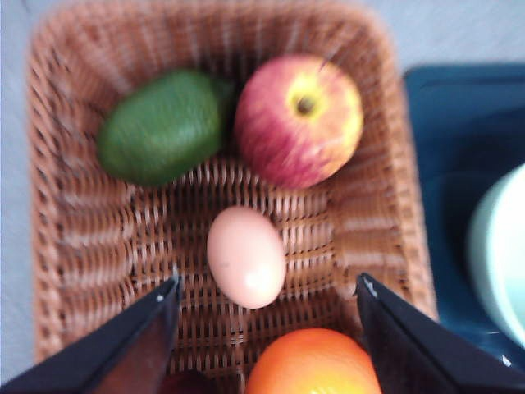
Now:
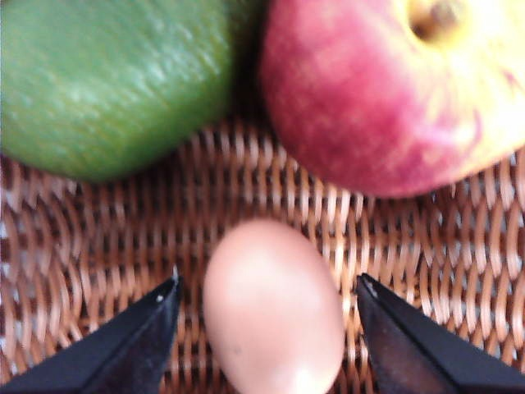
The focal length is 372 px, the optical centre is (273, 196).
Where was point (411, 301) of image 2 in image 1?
[329, 258]
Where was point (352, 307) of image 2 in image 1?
[294, 264]
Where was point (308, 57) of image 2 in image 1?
[250, 122]
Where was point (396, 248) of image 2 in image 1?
[317, 226]
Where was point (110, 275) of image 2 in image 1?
[150, 249]
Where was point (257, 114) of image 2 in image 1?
[234, 154]
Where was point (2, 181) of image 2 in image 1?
[101, 189]
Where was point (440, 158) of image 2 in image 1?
[306, 159]
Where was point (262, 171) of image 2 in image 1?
[238, 186]
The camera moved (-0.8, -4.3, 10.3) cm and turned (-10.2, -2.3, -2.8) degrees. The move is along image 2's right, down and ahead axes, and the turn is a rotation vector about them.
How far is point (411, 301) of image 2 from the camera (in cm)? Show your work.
In image 1: (329, 258)
Lens distortion: small
Without the rotation = (329, 258) rotated by (10.2, 2.3, 2.8) degrees = (342, 194)
Disparity in y = 194 − 301 = -107 px
Pixels from centre = 194 − 196 = -2 px
Depth = (focal length × move down − pixels from centre × move ahead) / disparity = (372 × (-4.3) − (-2) × 10.3) / (-107) = (-1599.6 − (-20.6)) / (-107) = -1579 / (-107) = 14.8 cm
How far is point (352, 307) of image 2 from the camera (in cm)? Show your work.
In image 1: (294, 264)
Lens distortion: small
Without the rotation = (294, 264) rotated by (10.2, 2.3, 2.8) degrees = (307, 198)
Disparity in y = 198 − 307 = -109 px
Pixels from centre = 198 − 196 = 2 px
Depth = (focal length × move down − pixels from centre × move ahead) / disparity = (372 × (-4.3) − 2 × 10.3) / (-109) = (-1599.6 − 20.6) / (-109) = -1620.2 / (-109) = 14.9 cm
